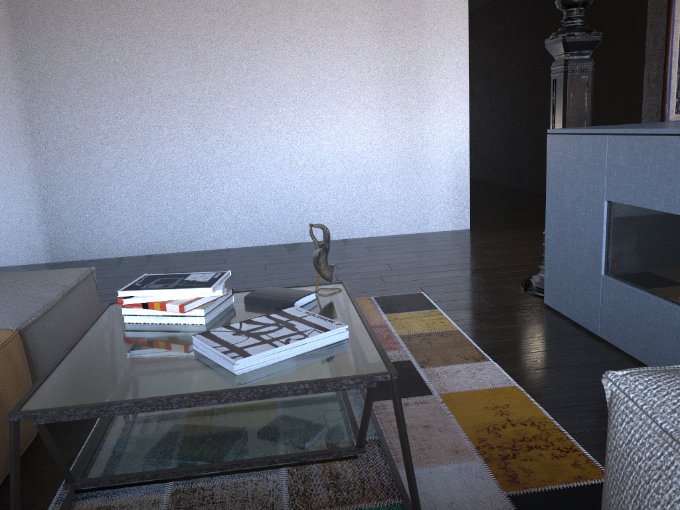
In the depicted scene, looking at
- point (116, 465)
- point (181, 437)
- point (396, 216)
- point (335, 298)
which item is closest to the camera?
point (116, 465)

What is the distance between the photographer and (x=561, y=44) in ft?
9.15

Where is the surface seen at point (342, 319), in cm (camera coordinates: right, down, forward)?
(1, 16, 156)

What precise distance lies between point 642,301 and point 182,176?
3.47m

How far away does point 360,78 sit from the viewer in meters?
4.59

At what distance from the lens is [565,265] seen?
262cm

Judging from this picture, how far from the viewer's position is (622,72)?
5.17 m

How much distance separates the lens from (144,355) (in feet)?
4.55

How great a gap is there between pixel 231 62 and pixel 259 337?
355 centimetres

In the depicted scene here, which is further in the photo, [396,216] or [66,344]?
[396,216]

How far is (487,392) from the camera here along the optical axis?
1979 millimetres

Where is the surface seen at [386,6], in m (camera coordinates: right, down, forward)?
(0.35, -1.93, 4.50)

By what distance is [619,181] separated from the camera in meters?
2.17

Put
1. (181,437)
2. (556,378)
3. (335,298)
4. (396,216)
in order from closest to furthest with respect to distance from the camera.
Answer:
1. (181,437)
2. (335,298)
3. (556,378)
4. (396,216)

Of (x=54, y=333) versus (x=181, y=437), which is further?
(x=54, y=333)

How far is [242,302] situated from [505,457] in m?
0.86

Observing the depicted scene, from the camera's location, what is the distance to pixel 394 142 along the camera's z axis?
4732 mm

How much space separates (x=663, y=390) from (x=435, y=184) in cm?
438

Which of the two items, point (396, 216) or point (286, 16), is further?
point (396, 216)

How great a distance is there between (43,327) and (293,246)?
2730mm

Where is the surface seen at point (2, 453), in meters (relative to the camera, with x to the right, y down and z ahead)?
(-0.90, 0.52, 1.56)

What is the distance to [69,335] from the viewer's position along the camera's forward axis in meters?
2.22

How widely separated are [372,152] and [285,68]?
3.07 feet
